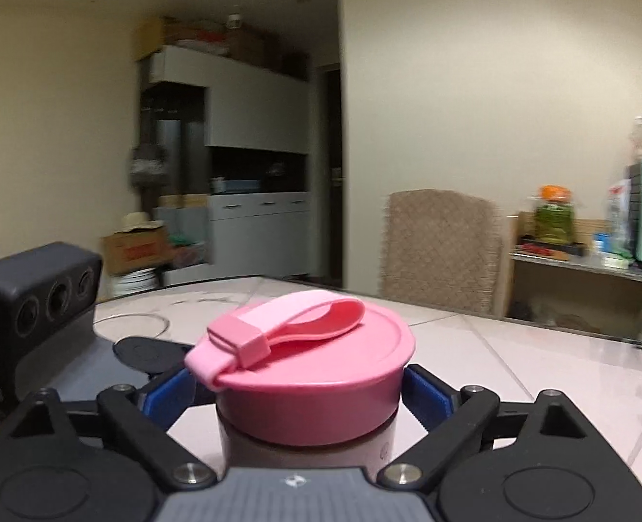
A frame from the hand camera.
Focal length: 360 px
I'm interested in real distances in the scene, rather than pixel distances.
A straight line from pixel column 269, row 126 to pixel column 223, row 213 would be 33.8 inches long.
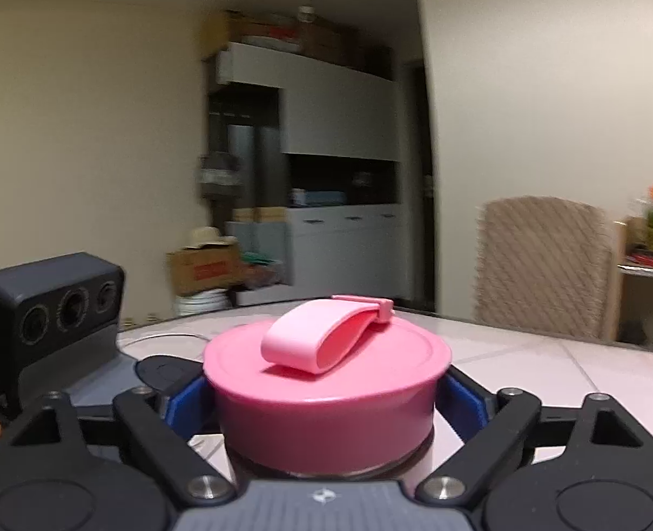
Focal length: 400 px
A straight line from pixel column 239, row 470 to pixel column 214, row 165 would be 98.7 inches long.
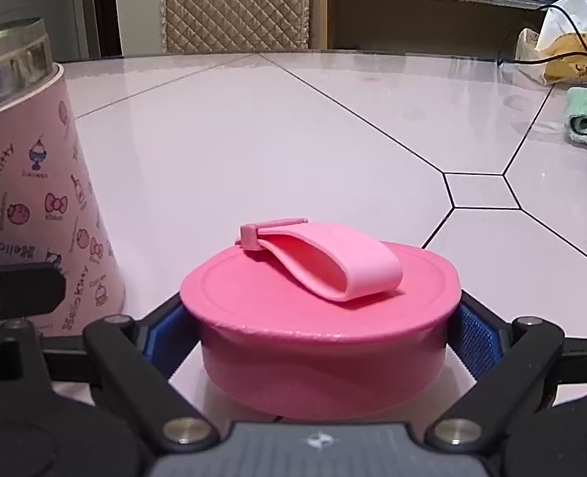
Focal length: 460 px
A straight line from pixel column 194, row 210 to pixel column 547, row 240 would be 8.1 inches long.
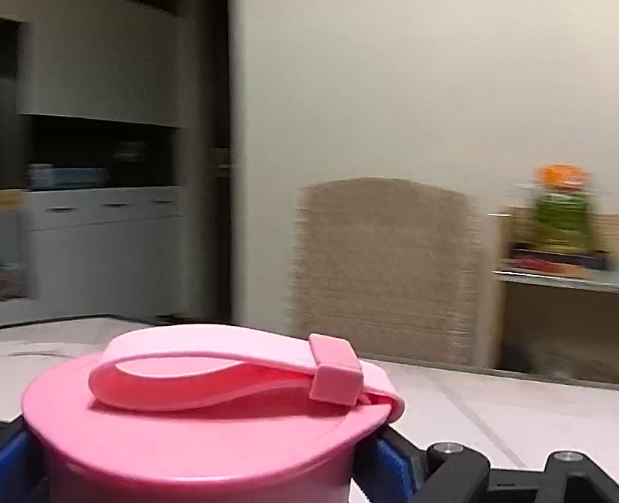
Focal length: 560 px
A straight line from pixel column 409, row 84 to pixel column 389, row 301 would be 21.1 inches long.
